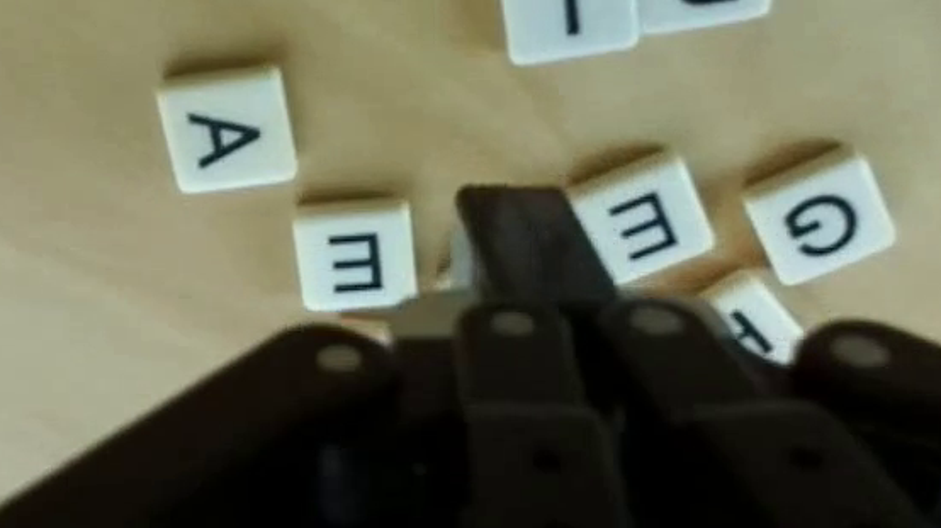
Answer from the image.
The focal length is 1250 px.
The real width of the tile is roughly 2 centimeters.
Seen from the camera, the tile lies at a depth of 19 centimeters.
